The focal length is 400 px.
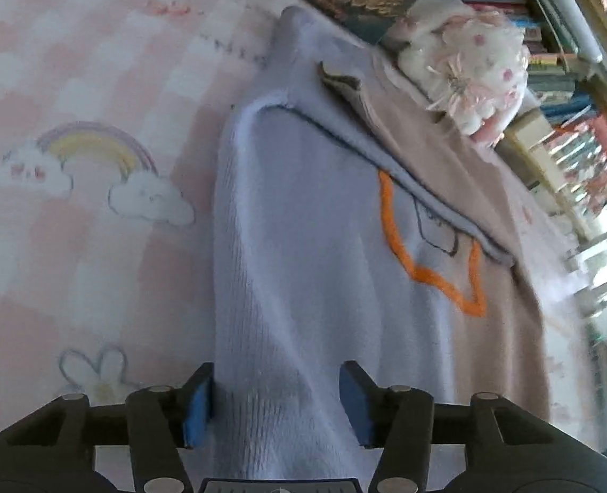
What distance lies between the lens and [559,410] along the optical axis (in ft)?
1.228

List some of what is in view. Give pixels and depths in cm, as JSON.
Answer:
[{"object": "collar", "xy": [339, 81], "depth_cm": 29.8}, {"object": "pink checked blanket", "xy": [14, 254], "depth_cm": 12.8}, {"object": "sweater", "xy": [308, 238], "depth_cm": 22.3}]

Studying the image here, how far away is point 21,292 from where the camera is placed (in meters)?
0.124

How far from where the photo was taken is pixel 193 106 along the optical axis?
227 mm

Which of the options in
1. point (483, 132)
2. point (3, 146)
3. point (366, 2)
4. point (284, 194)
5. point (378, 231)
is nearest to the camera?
point (3, 146)

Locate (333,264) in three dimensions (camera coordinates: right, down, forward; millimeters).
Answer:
(17, 10, 225)

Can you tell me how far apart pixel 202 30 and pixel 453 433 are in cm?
30.9

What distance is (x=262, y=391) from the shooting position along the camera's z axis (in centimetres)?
13.6

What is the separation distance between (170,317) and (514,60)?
52.2cm

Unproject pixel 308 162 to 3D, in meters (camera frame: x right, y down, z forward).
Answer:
(0.004, -0.055, 0.257)

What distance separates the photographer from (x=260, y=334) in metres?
0.147

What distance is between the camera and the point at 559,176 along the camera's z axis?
0.683 metres

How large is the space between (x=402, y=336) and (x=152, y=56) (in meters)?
0.240

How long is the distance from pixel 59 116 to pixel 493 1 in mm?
627

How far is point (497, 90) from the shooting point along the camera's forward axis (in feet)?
1.542

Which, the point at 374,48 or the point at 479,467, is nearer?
the point at 479,467

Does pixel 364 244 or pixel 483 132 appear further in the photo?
pixel 483 132

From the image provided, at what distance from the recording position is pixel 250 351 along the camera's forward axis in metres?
0.143
